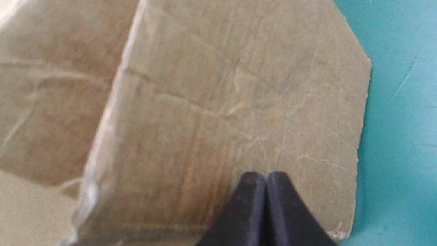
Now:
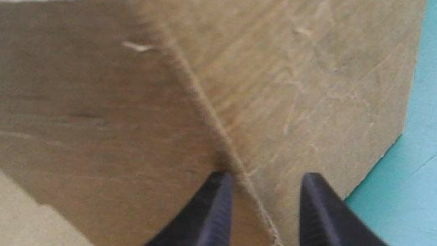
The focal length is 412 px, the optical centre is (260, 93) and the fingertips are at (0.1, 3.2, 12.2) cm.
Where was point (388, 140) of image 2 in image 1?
[364, 82]
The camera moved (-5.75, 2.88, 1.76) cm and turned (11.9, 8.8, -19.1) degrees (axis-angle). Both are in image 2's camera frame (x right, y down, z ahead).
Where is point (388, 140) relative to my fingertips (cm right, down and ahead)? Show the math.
In image 1: (364, 82)
Lens distortion: small
Without the rotation = (364, 82) rotated by (-11.9, -8.8, 19.1) degrees = (285, 191)
Shift in x = 285 - 388 = -103 px
Pixels from centre = 285 - 260 = 25 px
Depth = (focal length * move right - pixels from centre * move ahead) / shift = (412 * (-5.75) - 25 * 1.76) / (-103) = (-2369 - 44) / (-103) = -2413 / (-103) = 23.4 cm
Right of the camera = (x - centre x) * depth / focal length = (388 - 260) * 23.4 / 412 = 7.3 cm
Down from the camera = (y - centre y) * depth / focal length = (140 - 93) * 23.4 / 412 = 2.7 cm
Offset = (right, down, depth) - fingertips = (7.3, 2.7, 23.4) - (0.1, 3.2, 12.2) = (7.2, -0.5, 11.2) cm
Between the fingers? no
